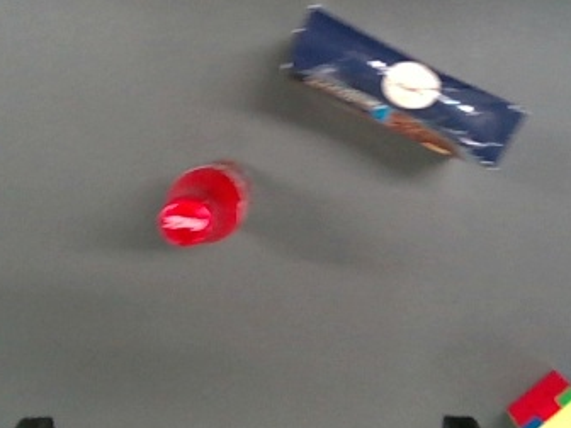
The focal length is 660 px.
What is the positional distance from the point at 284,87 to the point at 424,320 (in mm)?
233

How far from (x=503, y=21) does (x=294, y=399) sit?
368 mm

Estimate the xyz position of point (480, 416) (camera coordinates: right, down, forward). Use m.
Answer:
(0.172, 0.180, 0.580)

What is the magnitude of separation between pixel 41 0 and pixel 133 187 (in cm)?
17.1

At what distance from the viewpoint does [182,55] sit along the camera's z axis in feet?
1.770

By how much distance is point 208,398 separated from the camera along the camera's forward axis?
0.577m

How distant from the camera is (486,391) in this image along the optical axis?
1.894ft

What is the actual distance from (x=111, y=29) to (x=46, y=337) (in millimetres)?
269

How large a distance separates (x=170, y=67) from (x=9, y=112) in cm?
14.1

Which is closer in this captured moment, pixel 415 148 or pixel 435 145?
pixel 435 145

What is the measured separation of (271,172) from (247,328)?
137 mm

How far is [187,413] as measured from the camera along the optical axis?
57.9 cm

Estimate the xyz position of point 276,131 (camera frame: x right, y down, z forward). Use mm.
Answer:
(-8, -69, 548)

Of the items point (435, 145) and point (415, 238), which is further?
point (415, 238)

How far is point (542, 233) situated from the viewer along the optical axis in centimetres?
56.0

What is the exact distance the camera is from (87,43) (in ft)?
1.764

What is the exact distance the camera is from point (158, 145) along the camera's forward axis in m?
0.549

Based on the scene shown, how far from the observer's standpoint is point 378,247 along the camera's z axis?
56.1 cm

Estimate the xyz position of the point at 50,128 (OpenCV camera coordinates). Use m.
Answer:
(-0.197, -0.072, 0.547)

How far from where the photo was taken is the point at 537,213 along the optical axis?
55.7 centimetres

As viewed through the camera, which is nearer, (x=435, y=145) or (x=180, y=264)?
(x=435, y=145)
